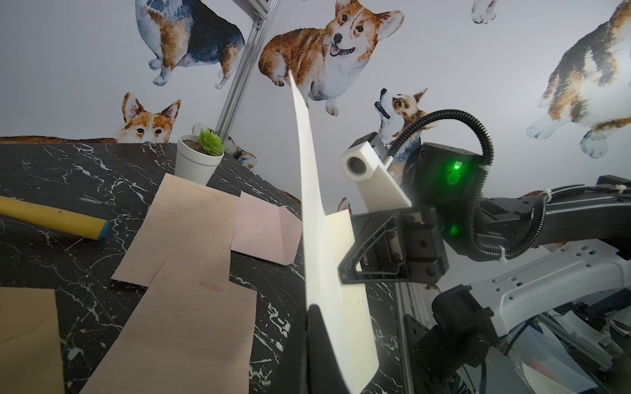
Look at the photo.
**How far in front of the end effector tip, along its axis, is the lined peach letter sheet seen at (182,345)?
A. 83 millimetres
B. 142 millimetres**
A

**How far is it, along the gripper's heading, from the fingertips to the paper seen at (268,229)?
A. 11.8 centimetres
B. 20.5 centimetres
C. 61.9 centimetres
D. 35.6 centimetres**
D

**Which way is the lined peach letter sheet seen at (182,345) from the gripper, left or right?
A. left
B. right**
A

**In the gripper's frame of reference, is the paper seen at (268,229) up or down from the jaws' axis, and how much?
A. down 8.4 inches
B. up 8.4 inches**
A

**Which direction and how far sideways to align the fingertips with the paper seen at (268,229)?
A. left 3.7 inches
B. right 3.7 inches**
A

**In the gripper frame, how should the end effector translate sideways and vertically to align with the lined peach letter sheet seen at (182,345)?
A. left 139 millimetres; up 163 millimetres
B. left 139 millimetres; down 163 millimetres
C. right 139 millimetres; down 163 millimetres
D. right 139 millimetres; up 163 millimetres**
B

